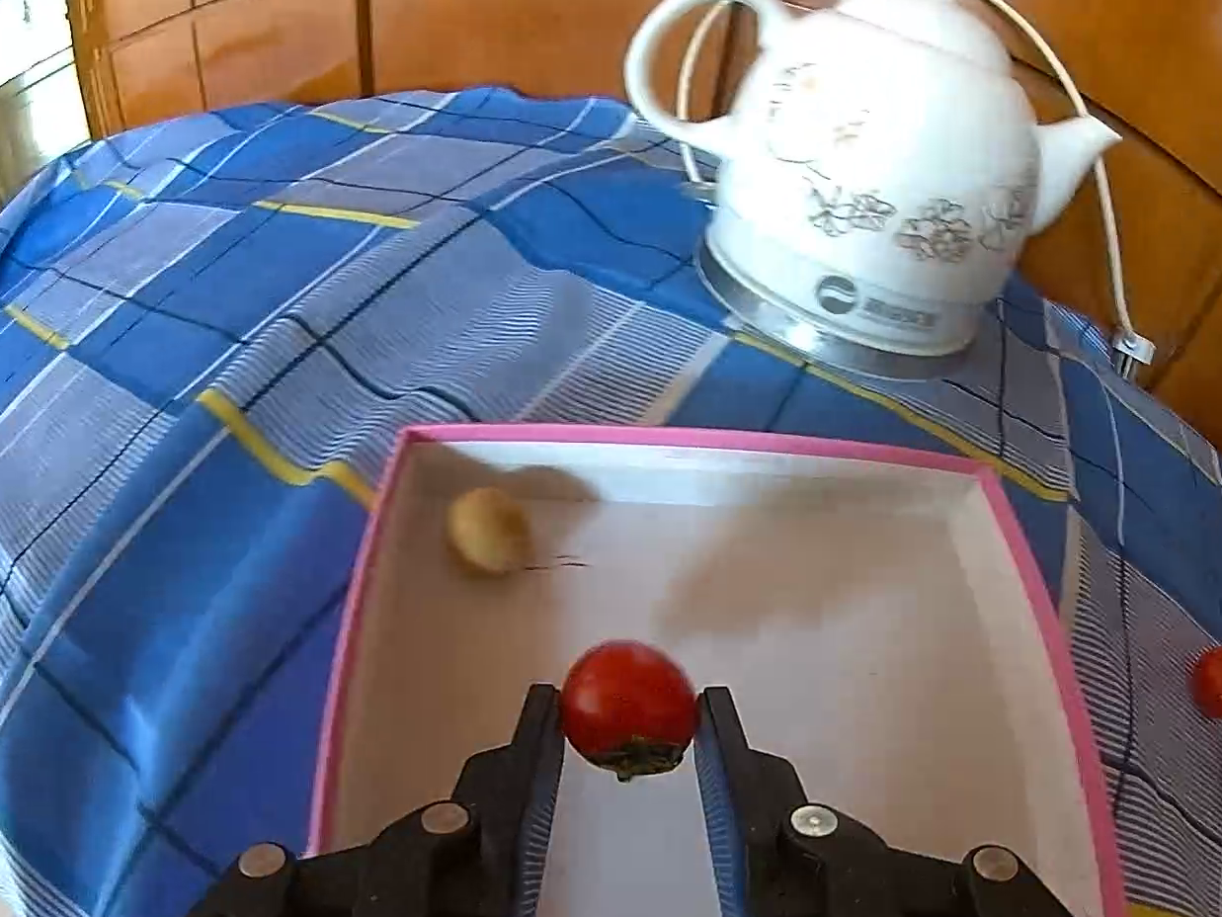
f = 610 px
If the image centre were the origin and the x-axis pointed right, would the pink-rimmed white box at (1033,592)'s x value be positive or negative?

positive

Compared with the spot now at the image centre, does the pink-rimmed white box at (1033,592) slip out of the picture earlier or later when the camera turns right?

later

If the arm drove the camera straight at either of the red tomato at (628,708) or the white ceramic kettle at the same speed, which would leave less time to stop before impact?

the red tomato

When the white ceramic kettle is spotted after the red tomato at (628,708) during a straight side-to-side glance across the photo, toward which side, left or right, is the glance moving?

right

If I put my fingers on the left side of the red tomato at (628,708), from the camera's view, are they between the red tomato at (628,708) and the white ceramic kettle?

no

